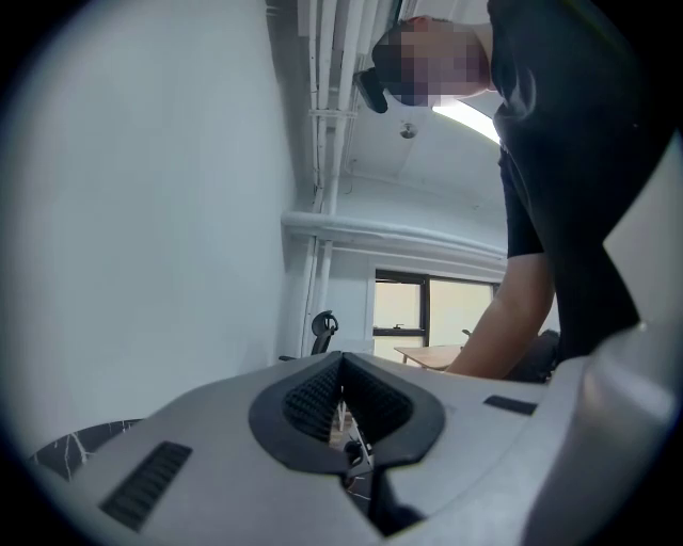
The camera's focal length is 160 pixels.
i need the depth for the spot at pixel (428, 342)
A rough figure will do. 7 ft
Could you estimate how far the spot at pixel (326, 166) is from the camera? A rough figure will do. 6 ft
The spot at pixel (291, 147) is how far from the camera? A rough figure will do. 5 ft
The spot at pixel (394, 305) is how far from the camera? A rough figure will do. 8 ft
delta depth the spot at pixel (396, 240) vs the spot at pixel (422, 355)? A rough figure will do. 1 ft
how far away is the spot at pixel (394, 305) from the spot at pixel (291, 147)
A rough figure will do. 8 ft
